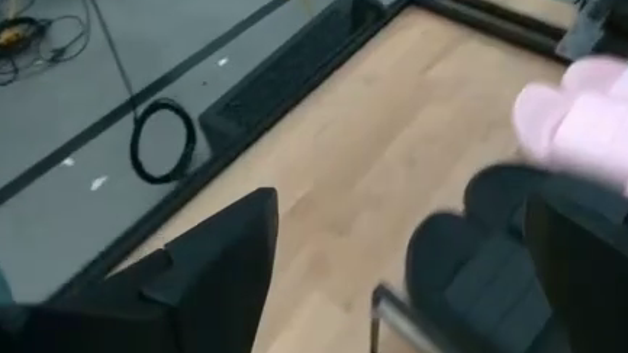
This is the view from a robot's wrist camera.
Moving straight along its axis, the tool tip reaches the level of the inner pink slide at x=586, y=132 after 32.9 centimetres.
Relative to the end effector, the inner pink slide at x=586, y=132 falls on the right.
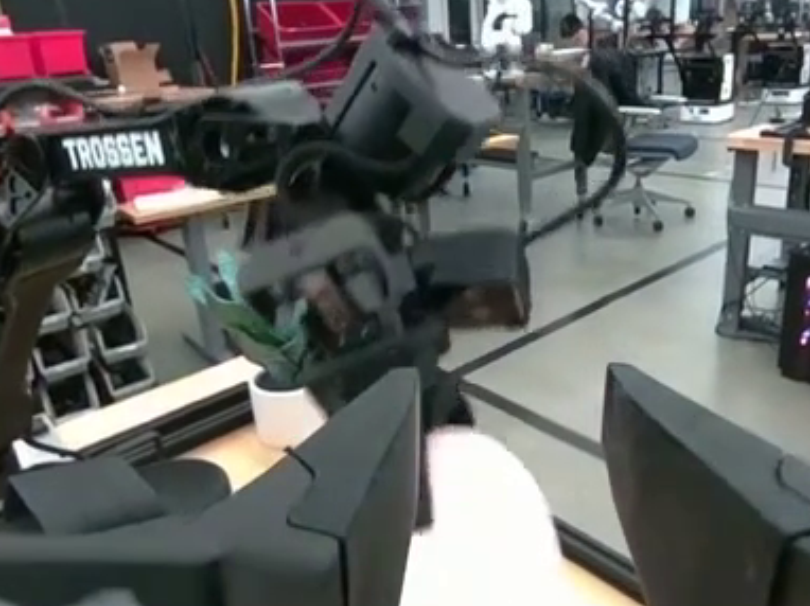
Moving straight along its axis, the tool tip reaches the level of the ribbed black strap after 24.7 centimetres.
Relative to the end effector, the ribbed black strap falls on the left.
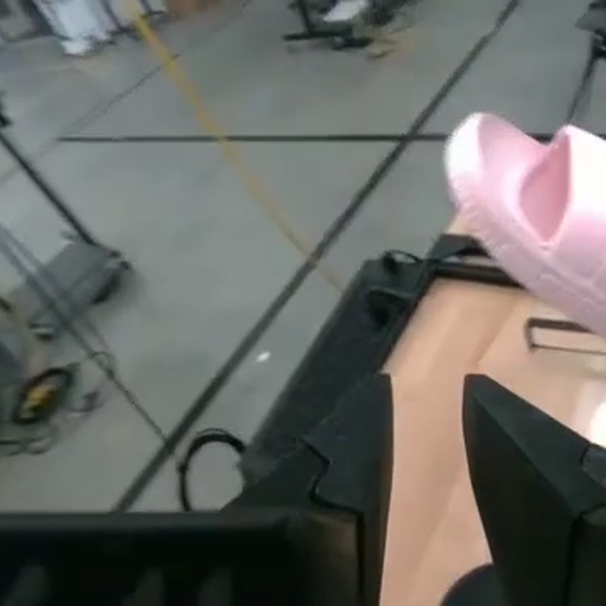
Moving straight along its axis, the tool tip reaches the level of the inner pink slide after 15.0 centimetres.
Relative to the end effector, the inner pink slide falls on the right.
